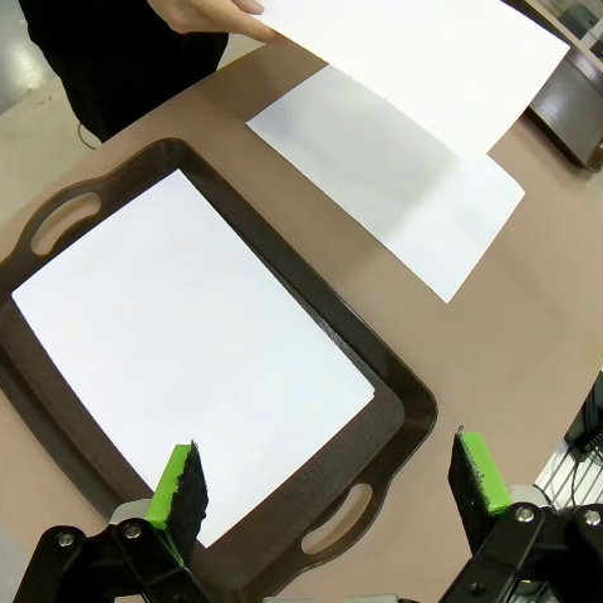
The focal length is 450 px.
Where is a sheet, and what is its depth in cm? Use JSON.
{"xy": [180, 342], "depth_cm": 40.1}
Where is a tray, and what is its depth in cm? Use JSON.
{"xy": [258, 558], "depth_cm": 37.3}
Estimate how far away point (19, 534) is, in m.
0.33
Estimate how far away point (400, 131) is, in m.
0.52
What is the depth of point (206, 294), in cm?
41.6
